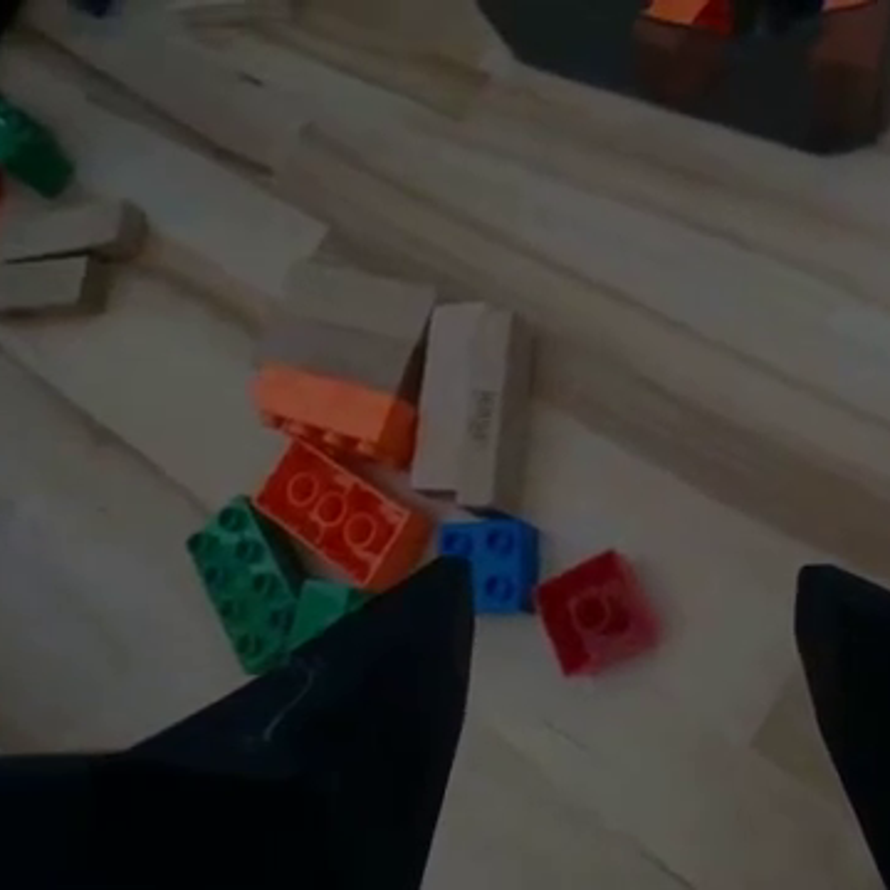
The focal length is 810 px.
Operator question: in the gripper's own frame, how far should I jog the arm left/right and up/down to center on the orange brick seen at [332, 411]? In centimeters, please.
Aligning the claw with the orange brick seen at [332, 411] in the gripper's frame takes 10.1 cm to the left and 3.8 cm down.
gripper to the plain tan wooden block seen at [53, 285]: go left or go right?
Measured against the claw, the plain tan wooden block seen at [53, 285] lies left.
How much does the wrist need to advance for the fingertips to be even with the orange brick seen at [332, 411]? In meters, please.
Moving straight along its axis, the tool tip reaches the level of the orange brick seen at [332, 411] after 0.194 m.
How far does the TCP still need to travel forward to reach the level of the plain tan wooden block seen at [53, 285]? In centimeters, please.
Moving straight along its axis, the tool tip reaches the level of the plain tan wooden block seen at [53, 285] after 30.1 cm.
